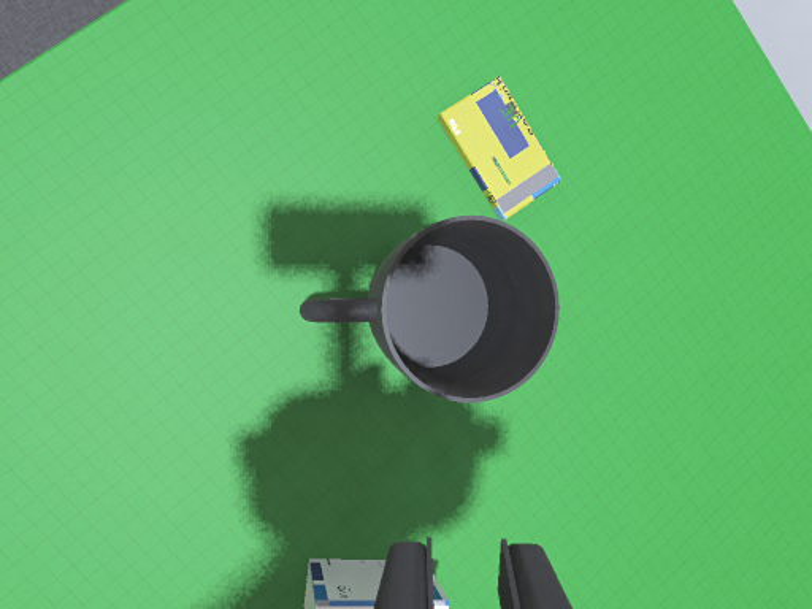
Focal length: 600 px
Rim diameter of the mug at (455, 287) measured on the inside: 3 inches
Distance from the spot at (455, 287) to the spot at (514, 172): 3 inches
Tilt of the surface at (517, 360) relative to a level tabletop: 88 deg
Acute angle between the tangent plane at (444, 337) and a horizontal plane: 0 deg
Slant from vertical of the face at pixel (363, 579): 0 deg
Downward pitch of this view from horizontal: 77 deg
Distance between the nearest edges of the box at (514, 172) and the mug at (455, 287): 1 inch
